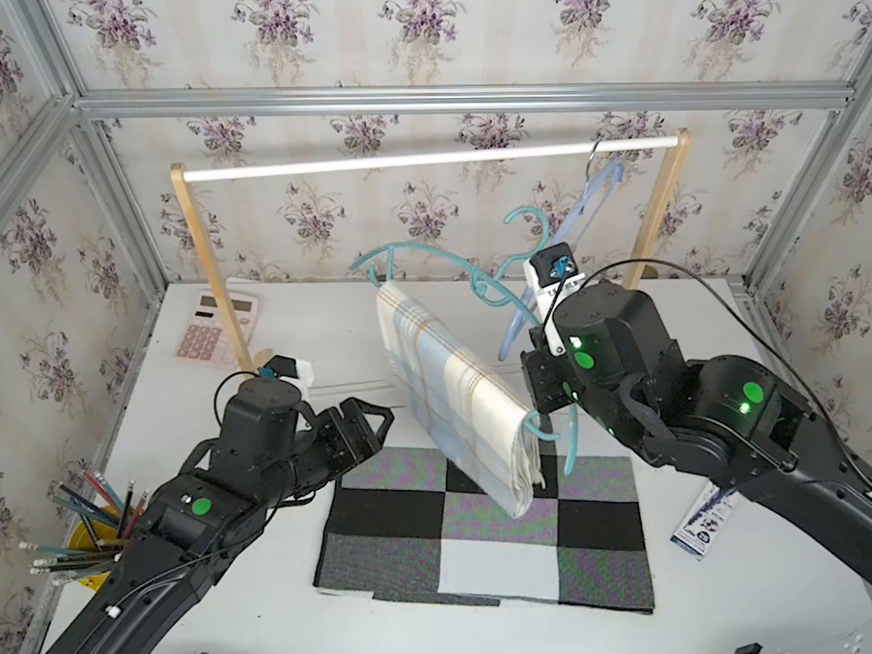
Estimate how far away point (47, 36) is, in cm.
87.4
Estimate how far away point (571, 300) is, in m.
0.472
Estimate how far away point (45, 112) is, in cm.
91.2
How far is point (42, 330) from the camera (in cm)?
92.6
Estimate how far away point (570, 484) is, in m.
0.953
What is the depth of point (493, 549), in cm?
88.5
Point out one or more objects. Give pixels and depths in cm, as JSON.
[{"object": "yellow pencil cup", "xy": [90, 526], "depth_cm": 80.2}, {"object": "pink calculator", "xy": [204, 339], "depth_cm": 111.7}]
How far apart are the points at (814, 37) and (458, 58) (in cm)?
52.2
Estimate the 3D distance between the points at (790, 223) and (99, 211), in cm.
122.8
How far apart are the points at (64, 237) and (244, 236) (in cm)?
31.1
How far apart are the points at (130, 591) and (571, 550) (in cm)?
59.8
